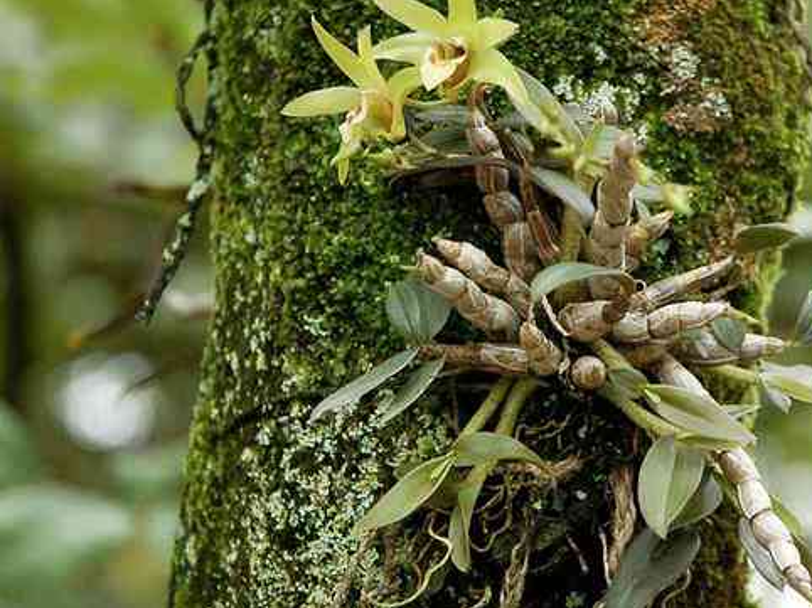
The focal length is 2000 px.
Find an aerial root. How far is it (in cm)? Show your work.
Location: (620, 519)
Endpoints: (609, 583), (627, 465)
Size in the image = sqrt((627 - 609)^2 + (583 - 465)^2) = 119 px
Physical size: about 3.3 cm
Depth = focal length * physical size / size in the image = 2000 * 3.3 / 119 = 55.5 cm
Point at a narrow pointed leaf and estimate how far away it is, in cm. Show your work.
Location: (698, 415)
Endpoints: (646, 389), (753, 442)
Size in the image = sqrt((753 - 646)^2 + (442 - 389)^2) = 119 px
Physical size: about 3.2 cm
Depth = focal length * physical size / size in the image = 2000 * 3.2 / 119 = 53.8 cm
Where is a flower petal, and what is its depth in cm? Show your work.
Location: (324, 101)
Endpoints: (282, 110), (363, 95)
Size in the image = sqrt((363 - 282)^2 + (110 - 95)^2) = 82 px
Physical size: about 2.3 cm
Depth = focal length * physical size / size in the image = 2000 * 2.3 / 82 = 56.1 cm
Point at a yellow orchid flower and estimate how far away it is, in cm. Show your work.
Location: (359, 98)
Endpoints: (342, 182), (359, 32)
Size in the image = sqrt((359 - 342)^2 + (182 - 32)^2) = 151 px
Physical size: about 4.1 cm
Depth = focal length * physical size / size in the image = 2000 * 4.1 / 151 = 54.3 cm
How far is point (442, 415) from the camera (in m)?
0.575
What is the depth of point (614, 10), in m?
0.603
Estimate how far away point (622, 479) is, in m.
0.565
